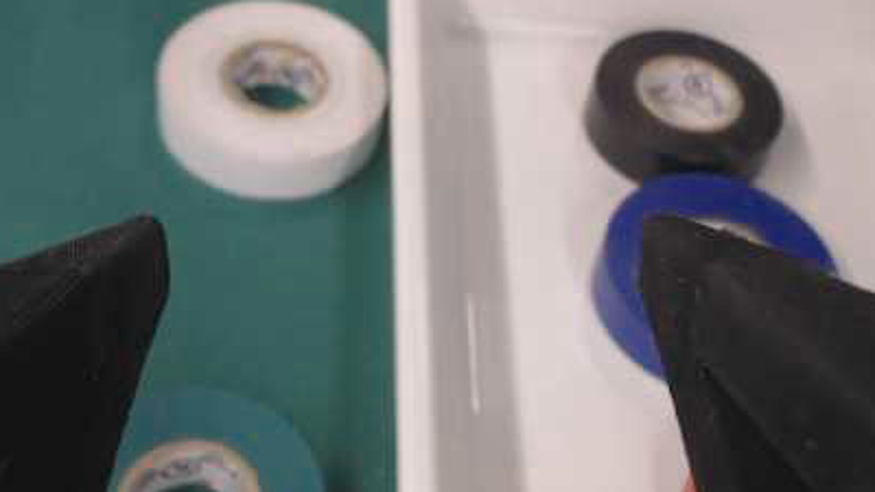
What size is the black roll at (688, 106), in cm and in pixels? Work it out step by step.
True size ≈ 6.6 cm
Edges: (587, 106), (779, 106)
Apparent size = 779 - 587 = 192 px
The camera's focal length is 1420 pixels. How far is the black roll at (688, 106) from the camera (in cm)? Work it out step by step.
Depth = focal length · true size / apparent size = 1420 · 6.6 / 192 = 48.8 cm
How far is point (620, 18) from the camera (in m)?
0.526
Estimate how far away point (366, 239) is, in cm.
45.3
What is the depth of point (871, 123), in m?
0.520
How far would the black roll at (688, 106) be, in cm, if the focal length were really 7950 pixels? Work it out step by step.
Depth = focal length · true size / apparent size = 7950 · 6.6 / 192 = 273.3 cm
